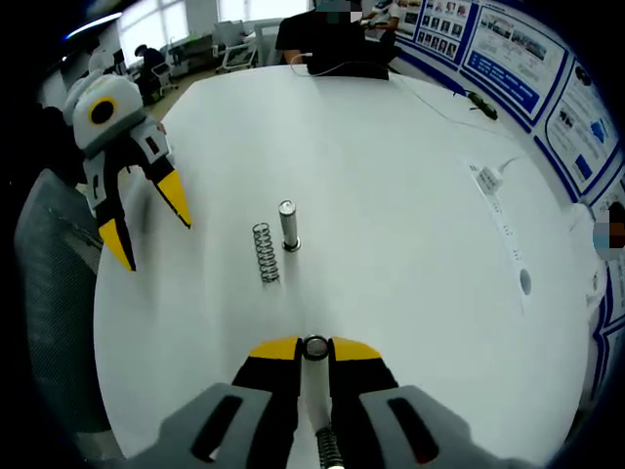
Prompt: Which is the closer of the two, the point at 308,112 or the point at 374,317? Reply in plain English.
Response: Should be the point at 374,317.

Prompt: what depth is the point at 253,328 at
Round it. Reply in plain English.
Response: Estimated at 15 cm.

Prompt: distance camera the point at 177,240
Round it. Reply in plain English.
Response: Somewhere near 18 cm.

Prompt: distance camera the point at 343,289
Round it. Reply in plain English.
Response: Its depth is about 17 cm.

